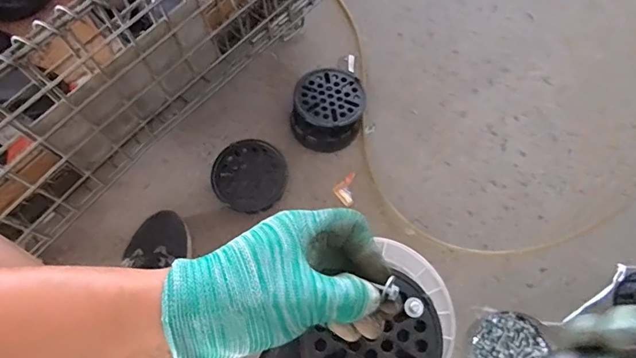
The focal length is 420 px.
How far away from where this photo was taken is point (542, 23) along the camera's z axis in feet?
2.986

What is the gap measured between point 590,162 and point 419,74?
0.369 meters

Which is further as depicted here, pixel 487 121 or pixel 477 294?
pixel 487 121

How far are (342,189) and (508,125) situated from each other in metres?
0.347

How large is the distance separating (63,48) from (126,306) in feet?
1.099

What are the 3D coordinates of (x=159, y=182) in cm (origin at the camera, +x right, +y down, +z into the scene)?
(-30.1, 0.6, 80.0)

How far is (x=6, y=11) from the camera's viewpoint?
2.196ft

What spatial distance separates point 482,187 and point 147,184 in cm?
62.4

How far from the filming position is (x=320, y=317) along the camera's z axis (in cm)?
24.0

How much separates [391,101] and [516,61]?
254 mm

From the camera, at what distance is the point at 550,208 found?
30.55 inches

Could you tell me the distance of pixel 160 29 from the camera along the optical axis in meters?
0.501

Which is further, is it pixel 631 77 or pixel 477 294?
pixel 631 77

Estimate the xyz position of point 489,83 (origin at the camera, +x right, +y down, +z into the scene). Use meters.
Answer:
(0.339, -0.189, 0.833)

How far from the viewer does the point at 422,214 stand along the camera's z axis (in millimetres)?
761

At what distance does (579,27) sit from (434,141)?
1.443ft

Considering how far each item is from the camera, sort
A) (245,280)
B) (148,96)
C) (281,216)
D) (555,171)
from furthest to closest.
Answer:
(555,171) > (148,96) > (281,216) > (245,280)

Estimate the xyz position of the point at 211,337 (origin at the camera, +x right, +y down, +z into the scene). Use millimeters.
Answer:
(-56, 83, 223)

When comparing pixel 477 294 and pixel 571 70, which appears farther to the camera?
pixel 571 70

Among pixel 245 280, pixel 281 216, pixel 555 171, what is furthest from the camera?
pixel 555 171

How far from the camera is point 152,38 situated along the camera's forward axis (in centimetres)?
50.0

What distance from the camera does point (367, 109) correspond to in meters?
0.826

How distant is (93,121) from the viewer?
1.681ft
